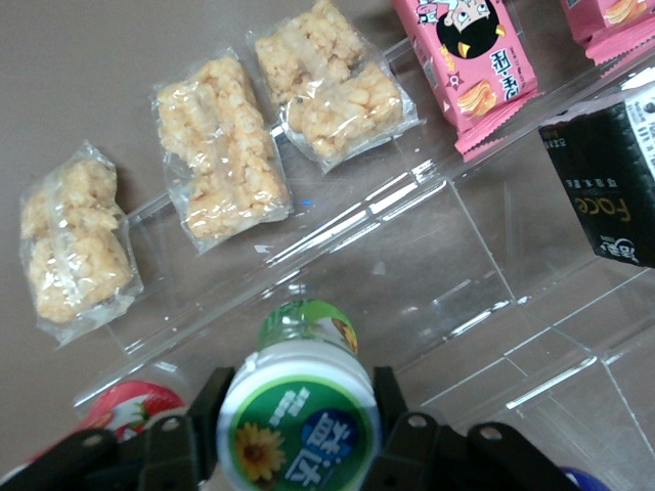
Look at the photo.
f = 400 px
Out of the green gum at (x=300, y=415) and the spot at (x=377, y=216), the one further from the camera is the spot at (x=377, y=216).
The camera sees the spot at (x=285, y=65) at a depth of 24.4 centimeters.
The picture puts the spot at (x=246, y=428) at a depth of 12.1 centimeters.
Along the camera's viewing axis, the spot at (x=55, y=16) is 27.0 centimeters out.
The estimated depth of the spot at (x=104, y=467) from the camera is 9.6 centimeters.
